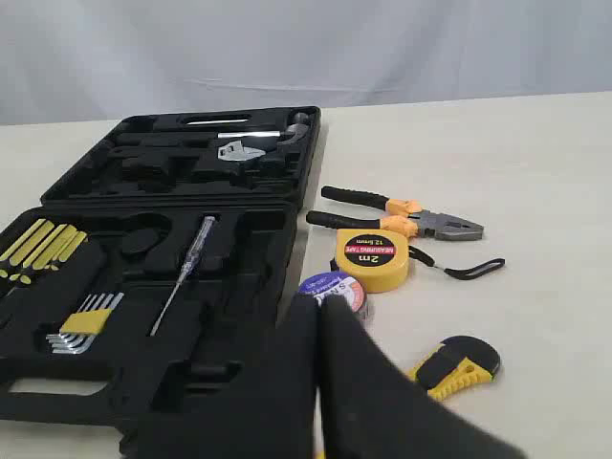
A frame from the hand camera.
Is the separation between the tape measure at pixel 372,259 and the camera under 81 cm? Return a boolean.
true
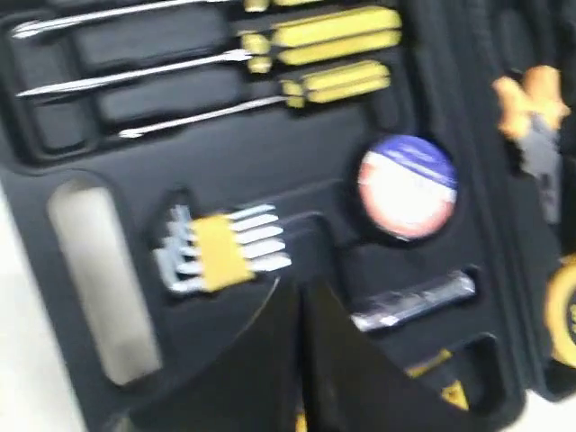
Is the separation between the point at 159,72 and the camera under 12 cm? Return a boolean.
false
